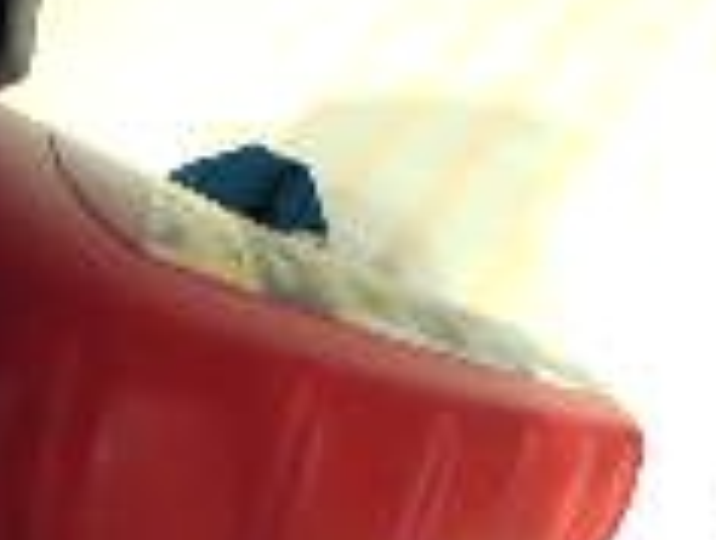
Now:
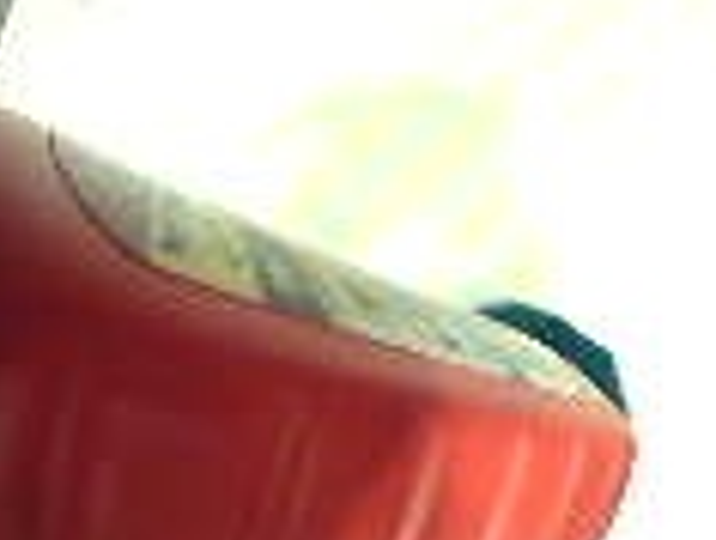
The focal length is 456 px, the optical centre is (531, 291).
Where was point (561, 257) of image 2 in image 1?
[316, 112]
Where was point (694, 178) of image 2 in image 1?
[485, 13]
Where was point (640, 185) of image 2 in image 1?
[413, 28]
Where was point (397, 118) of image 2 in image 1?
[173, 26]
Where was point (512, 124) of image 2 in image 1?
[276, 2]
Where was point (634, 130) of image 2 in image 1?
out of view
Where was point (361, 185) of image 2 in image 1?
[136, 90]
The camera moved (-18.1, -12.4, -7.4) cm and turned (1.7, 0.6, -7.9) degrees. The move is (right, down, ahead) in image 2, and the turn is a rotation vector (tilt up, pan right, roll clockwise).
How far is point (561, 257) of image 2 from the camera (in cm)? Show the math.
In image 1: (316, 112)
Lens distortion: too large to triangulate
Depth by eye ≈ 40.4 cm
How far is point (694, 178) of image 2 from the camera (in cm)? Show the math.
In image 1: (485, 13)
Lens distortion: too large to triangulate
Depth by eye ≈ 45.0 cm
